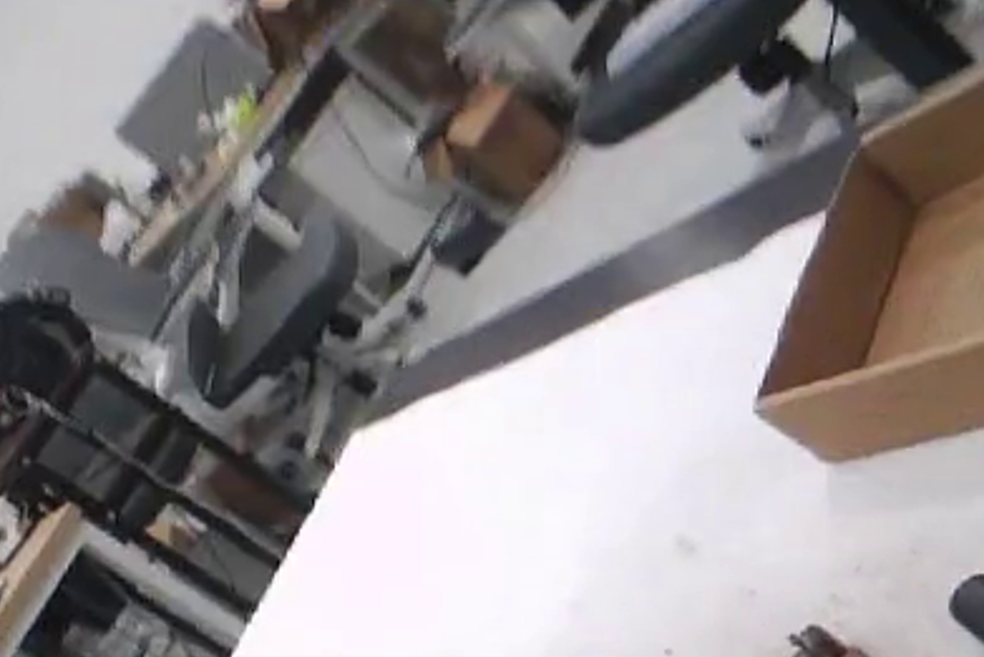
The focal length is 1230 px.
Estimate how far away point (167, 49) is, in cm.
464.5
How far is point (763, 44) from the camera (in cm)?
198.7
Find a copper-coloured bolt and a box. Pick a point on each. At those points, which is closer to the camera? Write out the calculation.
Copper-coloured bolt: at (814, 645), depth: about 39.4 cm
Box: at (502, 142), depth: about 338.1 cm
Comparison: 39.4 < 338.1
Closer to the camera: copper-coloured bolt
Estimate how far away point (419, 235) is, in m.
3.785
